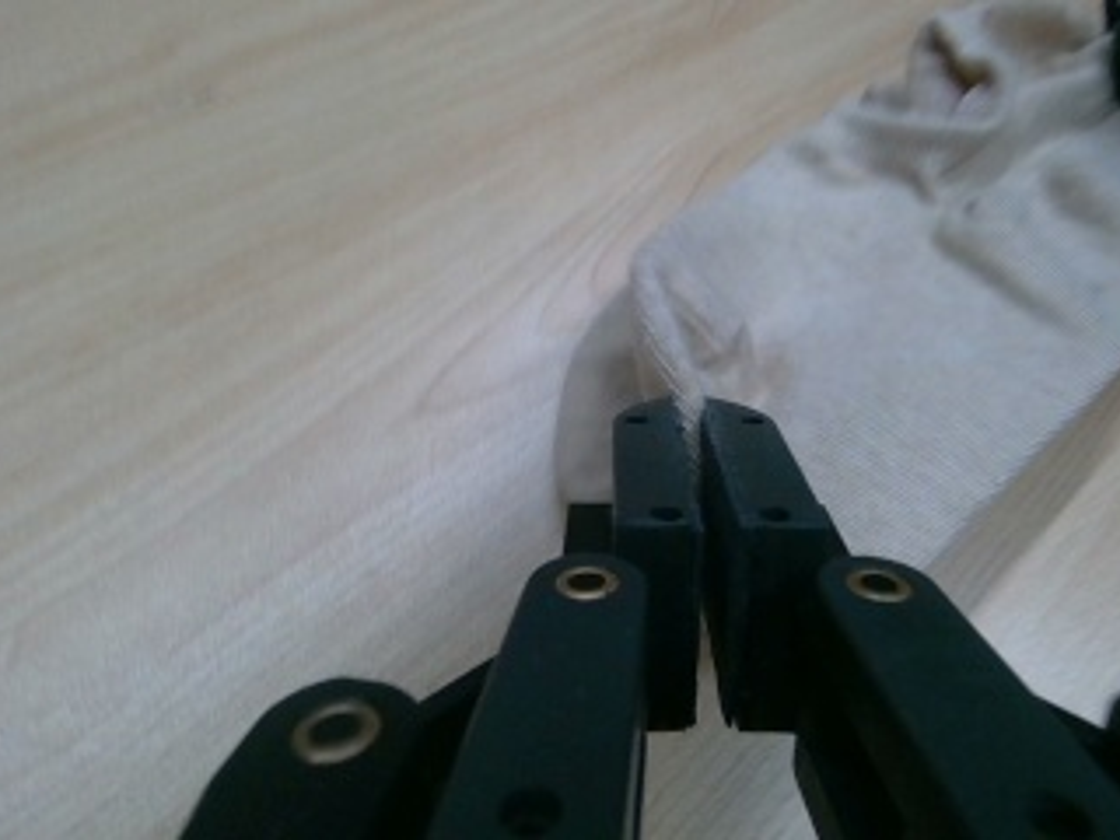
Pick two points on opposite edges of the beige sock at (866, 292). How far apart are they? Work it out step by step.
Real span ≈ 7.8 cm
Opposite edges: (745, 171), (1030, 456)
Span in pixels = √((1030 - 745)² + (456 - 171)²) = 403 px
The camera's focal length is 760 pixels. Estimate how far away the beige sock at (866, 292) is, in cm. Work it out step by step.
Distance from the camera = focal length × real span / span in pixels = 760 × 7.8 / 403 = 14.7 cm
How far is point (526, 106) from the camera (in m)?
0.210
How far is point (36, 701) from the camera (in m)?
0.122
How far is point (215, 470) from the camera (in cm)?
14.5
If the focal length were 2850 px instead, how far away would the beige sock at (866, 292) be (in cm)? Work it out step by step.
Distance from the camera = focal length × real span / span in pixels = 2850 × 7.8 / 403 = 55.2 cm
